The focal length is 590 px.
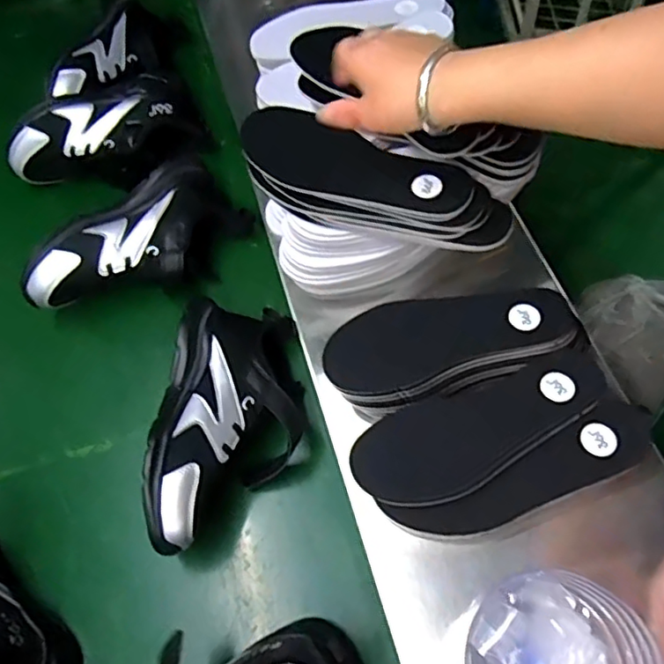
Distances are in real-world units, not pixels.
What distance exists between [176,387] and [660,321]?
40.04 inches

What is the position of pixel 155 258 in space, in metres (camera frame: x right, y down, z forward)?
(-0.169, -0.070, 0.561)

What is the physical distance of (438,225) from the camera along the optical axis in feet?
1.503

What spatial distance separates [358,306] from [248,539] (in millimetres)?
230

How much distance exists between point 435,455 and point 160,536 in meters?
0.206

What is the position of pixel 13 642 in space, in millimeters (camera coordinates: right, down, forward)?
(-219, 213, 403)

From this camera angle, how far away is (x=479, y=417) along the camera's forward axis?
1.410ft

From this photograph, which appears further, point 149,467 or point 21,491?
point 21,491

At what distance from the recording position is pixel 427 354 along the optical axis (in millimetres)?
463

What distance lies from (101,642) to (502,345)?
1.269ft

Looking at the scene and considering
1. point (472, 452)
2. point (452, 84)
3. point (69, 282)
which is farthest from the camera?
point (69, 282)

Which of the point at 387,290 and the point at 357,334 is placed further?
the point at 387,290

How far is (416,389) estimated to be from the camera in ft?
1.483

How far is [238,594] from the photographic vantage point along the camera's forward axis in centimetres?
46.1

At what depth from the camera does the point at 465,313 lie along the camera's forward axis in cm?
46.9

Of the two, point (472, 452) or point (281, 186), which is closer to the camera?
point (472, 452)

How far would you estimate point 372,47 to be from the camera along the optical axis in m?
0.400

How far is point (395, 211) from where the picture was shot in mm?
463

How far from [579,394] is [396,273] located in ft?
0.627

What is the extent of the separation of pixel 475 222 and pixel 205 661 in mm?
394

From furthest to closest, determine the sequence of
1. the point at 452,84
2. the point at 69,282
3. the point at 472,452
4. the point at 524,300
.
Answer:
the point at 69,282 > the point at 524,300 > the point at 472,452 > the point at 452,84

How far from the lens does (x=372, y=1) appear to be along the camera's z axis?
2.150 ft

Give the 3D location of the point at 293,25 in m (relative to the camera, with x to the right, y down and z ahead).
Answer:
(-0.042, -0.339, 0.646)
